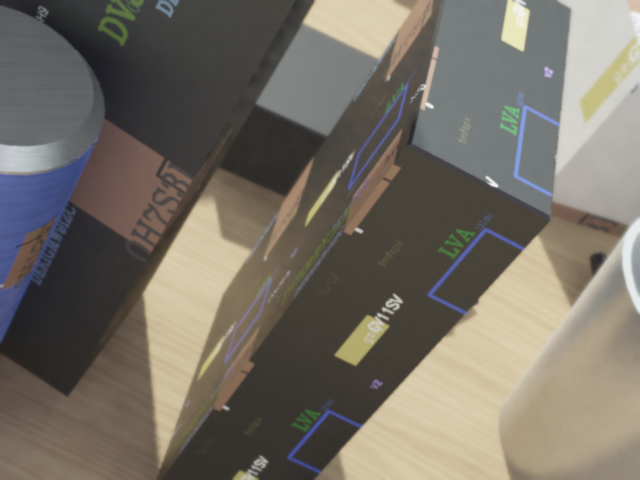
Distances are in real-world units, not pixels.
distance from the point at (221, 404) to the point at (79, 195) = 7.1 cm.
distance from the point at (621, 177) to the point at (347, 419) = 25.3 cm.
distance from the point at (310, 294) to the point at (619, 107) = 25.0 cm.
